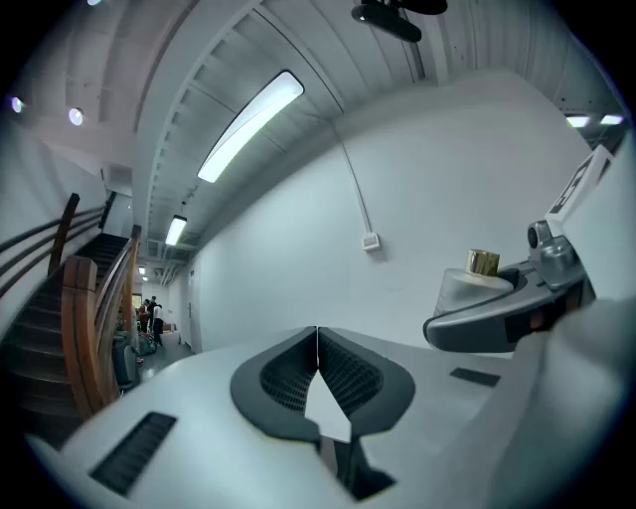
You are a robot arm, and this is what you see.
distant one of pixel (229,134), pixel (266,207): pixel (266,207)
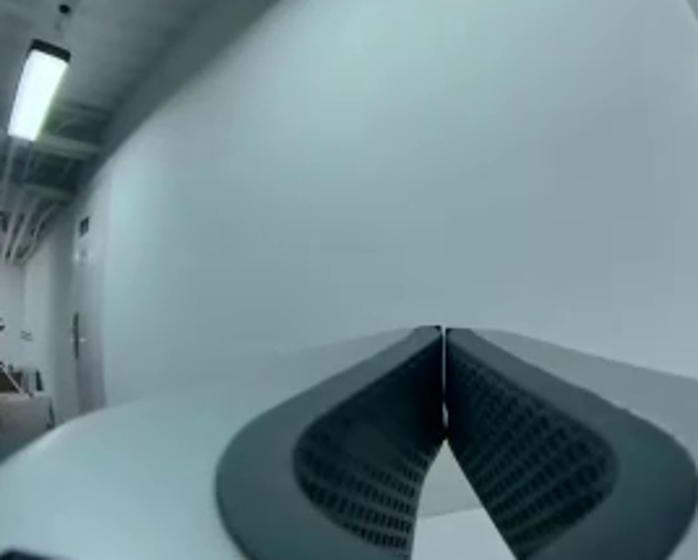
distant one of pixel (97,66), pixel (371,170): pixel (97,66)
